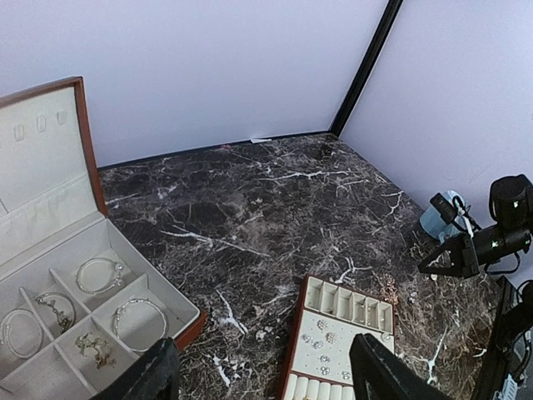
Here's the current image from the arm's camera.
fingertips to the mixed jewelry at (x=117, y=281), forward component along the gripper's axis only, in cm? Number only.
18.4

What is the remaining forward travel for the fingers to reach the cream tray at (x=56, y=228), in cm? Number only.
17.4

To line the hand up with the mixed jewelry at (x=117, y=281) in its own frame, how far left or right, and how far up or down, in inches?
left 7.0 and down 5.2

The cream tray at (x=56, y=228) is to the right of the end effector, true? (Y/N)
N

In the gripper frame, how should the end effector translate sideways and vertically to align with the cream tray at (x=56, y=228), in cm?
left 24.1 and down 5.4

